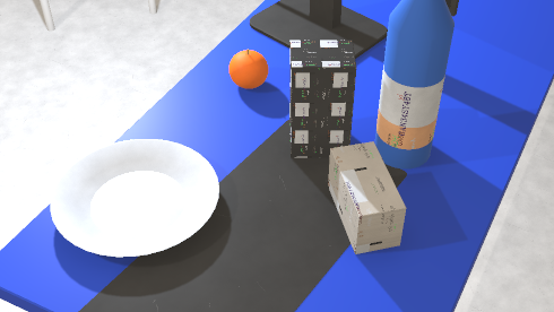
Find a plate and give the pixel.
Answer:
(135,198)

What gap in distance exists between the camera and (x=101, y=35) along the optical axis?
283.3 cm

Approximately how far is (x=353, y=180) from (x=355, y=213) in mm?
53

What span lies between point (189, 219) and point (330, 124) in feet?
0.805

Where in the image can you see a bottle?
(414, 71)

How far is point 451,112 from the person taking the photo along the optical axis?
3.966ft

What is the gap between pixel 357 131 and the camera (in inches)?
46.22

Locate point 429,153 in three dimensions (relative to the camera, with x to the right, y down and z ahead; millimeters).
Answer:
(231, -5, 1115)

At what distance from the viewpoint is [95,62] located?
8.889 ft

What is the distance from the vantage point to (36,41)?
2.804 metres

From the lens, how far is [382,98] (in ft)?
3.476

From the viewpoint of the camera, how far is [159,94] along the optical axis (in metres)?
2.578

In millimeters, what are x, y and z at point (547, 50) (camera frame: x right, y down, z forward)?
(501, -197, 1340)

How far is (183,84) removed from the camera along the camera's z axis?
4.144 feet

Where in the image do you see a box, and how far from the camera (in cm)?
(320, 96), 104.9 cm
